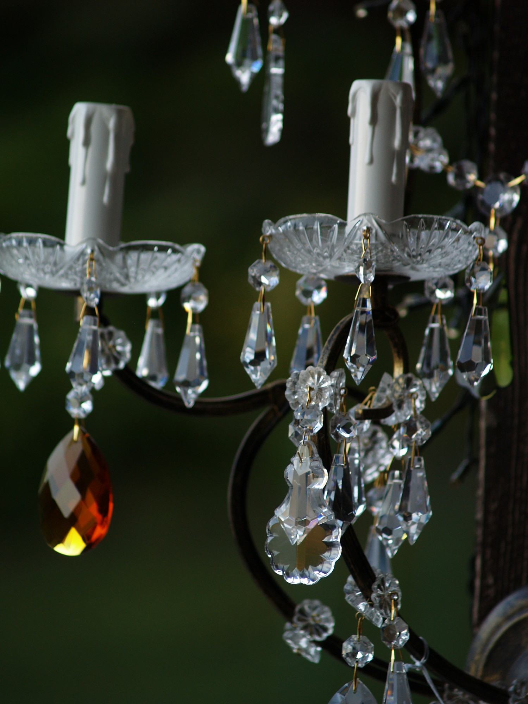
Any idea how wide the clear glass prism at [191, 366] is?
0.014 metres
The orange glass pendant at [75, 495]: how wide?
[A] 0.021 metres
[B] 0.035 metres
B
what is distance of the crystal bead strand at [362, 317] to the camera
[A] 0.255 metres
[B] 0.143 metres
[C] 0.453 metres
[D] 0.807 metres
C
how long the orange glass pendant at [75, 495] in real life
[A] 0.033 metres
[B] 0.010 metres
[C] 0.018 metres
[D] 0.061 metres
D
